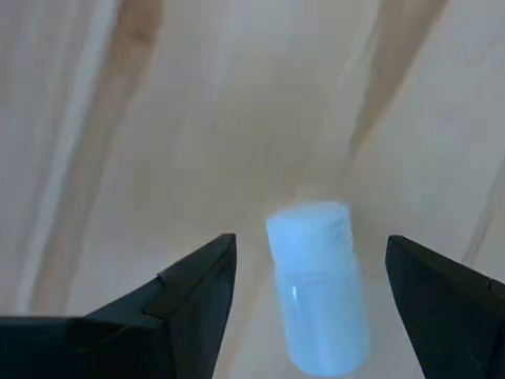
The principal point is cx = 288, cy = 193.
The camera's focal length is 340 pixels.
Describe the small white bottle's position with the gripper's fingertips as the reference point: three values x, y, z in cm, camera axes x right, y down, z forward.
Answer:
(0.2, 1.5, 2.6)
